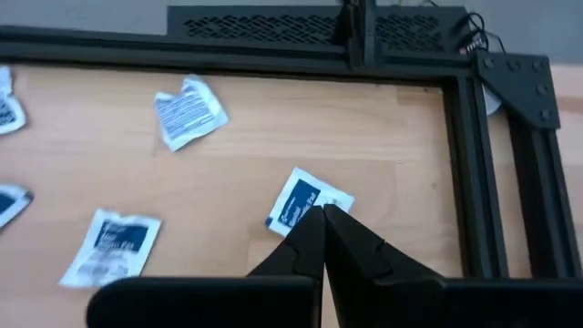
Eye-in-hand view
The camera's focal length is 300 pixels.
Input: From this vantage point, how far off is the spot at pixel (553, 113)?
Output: 0.218 m
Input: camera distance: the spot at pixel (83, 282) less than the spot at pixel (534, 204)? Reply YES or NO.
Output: YES
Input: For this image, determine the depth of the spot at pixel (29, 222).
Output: 0.192 m
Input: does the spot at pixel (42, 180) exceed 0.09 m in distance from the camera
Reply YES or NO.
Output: YES
